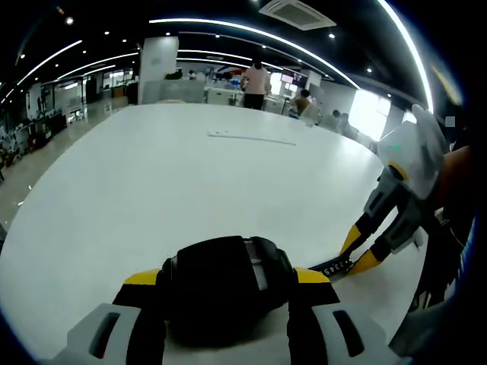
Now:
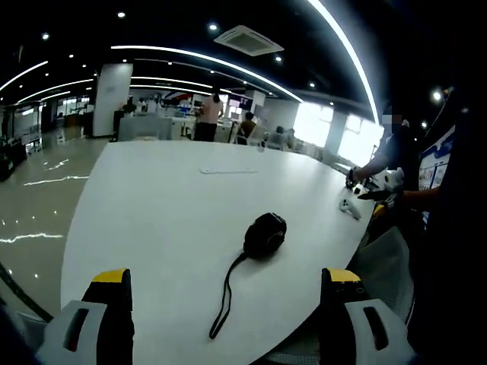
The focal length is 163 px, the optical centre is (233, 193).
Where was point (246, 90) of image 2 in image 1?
[302, 69]
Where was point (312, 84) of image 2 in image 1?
[369, 70]
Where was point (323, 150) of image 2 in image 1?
[377, 145]
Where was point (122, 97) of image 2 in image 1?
[168, 69]
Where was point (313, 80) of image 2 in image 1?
[370, 64]
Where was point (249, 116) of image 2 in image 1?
[304, 94]
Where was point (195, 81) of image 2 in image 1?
[247, 56]
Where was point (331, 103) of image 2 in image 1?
[389, 95]
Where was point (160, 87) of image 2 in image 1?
[211, 61]
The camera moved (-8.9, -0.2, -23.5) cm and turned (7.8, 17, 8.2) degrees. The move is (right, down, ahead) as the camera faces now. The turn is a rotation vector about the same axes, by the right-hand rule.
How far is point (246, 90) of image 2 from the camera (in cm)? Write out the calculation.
Match in image 1: (302, 69)
Lens distortion: too large to triangulate
Depth ~ 644.7 cm
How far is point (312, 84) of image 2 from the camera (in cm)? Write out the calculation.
Match in image 1: (369, 70)
Lens distortion: too large to triangulate
Depth ~ 393.0 cm
